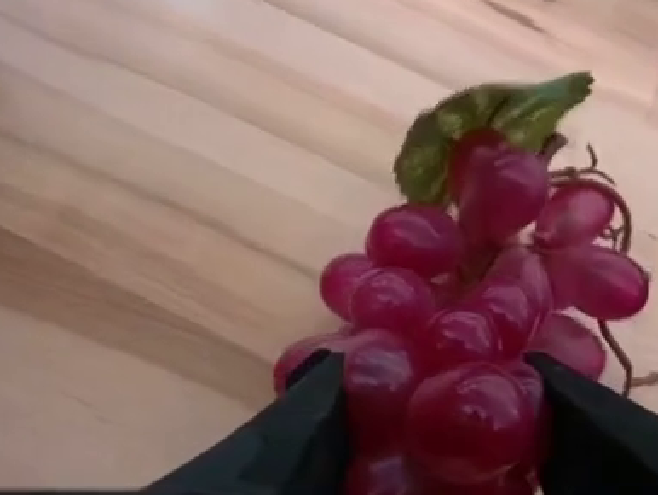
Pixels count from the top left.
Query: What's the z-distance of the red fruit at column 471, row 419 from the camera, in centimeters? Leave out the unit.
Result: 8.3
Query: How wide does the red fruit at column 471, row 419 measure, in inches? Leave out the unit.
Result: 0.8
